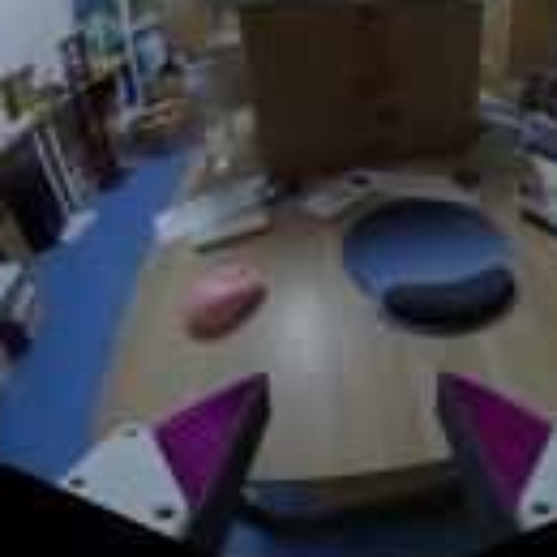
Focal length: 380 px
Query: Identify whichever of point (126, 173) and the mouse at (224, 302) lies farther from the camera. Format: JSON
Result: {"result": "point (126, 173)"}
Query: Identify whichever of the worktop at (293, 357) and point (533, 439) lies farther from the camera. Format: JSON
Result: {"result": "worktop at (293, 357)"}
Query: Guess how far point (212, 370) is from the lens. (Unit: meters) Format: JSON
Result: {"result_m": 0.396}
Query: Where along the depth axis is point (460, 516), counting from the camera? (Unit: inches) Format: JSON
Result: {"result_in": 30.0}
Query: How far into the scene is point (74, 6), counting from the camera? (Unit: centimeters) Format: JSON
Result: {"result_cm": 233.0}
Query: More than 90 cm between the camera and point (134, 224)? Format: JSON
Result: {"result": true}
